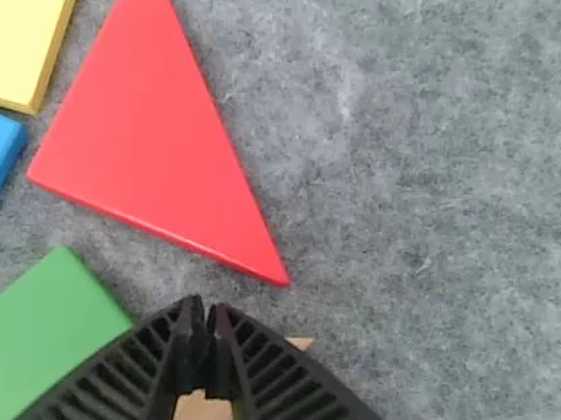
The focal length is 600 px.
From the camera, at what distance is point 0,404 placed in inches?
5.04

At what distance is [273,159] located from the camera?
0.16 meters

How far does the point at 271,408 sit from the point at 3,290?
73 mm

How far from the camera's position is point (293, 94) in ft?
0.53

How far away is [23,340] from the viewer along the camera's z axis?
0.13 m

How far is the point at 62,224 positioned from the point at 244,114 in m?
0.05

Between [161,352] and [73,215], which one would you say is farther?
[73,215]

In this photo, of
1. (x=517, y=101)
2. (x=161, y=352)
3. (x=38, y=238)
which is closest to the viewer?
(x=161, y=352)

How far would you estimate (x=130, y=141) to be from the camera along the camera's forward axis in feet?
0.48

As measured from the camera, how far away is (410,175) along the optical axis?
0.16 m

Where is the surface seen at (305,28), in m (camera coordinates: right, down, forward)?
(0.007, -0.049, 0.165)

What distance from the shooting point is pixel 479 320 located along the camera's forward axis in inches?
6.00

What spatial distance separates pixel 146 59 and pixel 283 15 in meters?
0.04

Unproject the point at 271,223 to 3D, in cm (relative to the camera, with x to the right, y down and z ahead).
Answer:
(-0.2, 0.3, 15.2)

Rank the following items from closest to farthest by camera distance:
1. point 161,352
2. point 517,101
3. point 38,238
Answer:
point 161,352 → point 38,238 → point 517,101

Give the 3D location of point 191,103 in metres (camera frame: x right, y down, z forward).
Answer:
(-0.022, -0.026, 0.149)

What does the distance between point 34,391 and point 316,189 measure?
8.1cm

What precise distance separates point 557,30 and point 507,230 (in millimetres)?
60

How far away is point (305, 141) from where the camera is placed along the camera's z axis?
0.16 m

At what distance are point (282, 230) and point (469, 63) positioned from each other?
0.07 m

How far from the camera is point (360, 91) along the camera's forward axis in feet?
0.54

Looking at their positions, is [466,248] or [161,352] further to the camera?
[466,248]

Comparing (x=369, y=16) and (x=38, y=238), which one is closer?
(x=38, y=238)
